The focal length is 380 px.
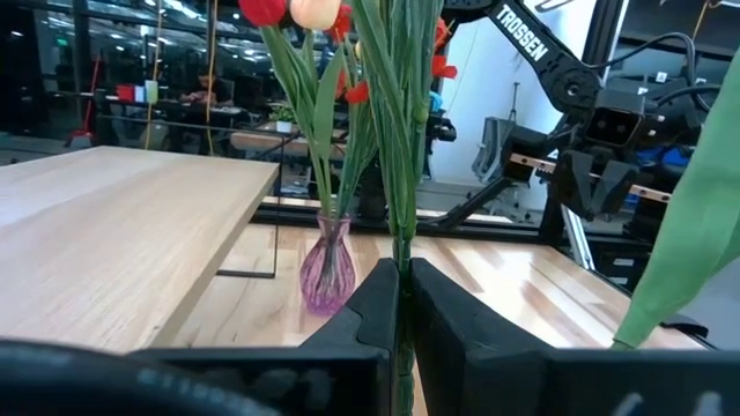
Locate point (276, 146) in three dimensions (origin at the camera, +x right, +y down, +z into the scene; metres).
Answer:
(-0.460, -0.315, 1.806)

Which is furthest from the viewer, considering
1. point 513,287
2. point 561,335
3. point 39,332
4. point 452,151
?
point 452,151

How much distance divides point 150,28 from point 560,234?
461.8 centimetres

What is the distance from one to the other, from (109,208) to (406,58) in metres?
0.22

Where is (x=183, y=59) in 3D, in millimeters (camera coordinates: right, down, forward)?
(-2030, -1632, 3985)

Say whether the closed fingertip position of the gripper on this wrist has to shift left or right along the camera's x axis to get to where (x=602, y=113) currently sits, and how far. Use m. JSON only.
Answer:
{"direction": "right", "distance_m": 0.229}

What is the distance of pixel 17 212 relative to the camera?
206 millimetres

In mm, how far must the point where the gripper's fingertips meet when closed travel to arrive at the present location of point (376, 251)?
504

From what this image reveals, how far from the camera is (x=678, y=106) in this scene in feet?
1.32

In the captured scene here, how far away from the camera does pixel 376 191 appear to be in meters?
0.69

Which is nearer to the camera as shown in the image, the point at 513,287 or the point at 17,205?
the point at 17,205

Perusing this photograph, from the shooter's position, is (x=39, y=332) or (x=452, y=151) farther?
(x=452, y=151)

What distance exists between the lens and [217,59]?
3.99m

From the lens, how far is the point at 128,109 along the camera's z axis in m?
3.71

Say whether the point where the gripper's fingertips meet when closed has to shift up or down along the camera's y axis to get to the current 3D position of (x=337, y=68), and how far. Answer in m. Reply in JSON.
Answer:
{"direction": "up", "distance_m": 0.137}

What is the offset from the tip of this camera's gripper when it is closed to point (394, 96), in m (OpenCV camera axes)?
(-0.004, -0.050, -0.010)

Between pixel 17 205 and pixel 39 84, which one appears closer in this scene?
pixel 17 205

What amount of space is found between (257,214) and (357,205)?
7.23 inches

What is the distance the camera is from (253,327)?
37.4 cm

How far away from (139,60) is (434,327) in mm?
4872

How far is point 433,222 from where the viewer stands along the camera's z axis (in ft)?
2.39

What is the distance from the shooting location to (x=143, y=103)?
3653 millimetres

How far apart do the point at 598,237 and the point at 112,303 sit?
86.5cm

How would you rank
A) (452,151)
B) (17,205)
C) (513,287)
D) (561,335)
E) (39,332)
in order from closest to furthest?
(39,332) < (17,205) < (561,335) < (513,287) < (452,151)

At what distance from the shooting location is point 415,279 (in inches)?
3.56

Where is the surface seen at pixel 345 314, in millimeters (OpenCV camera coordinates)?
(-5, 20, 71)

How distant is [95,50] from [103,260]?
4.96 meters
